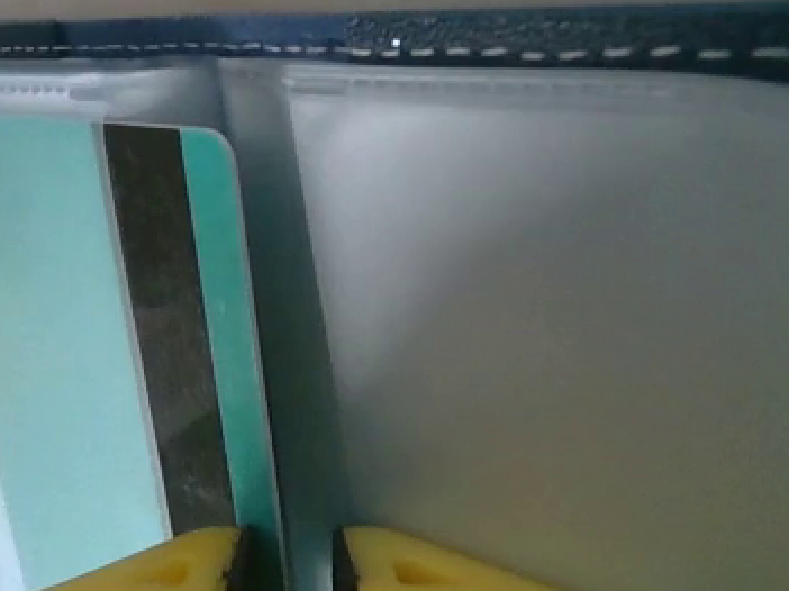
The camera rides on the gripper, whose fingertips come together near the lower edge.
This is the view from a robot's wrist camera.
Give me the side offset to the teal credit card @ (93, 237), measured from the fingertips. Answer in millimetres.

22 left

Ignoring left-right and up-down, how far ahead of the fingers along the gripper's pointing direction is the teal credit card @ (93, 237) (millimetres)? Leave out the unit.

16

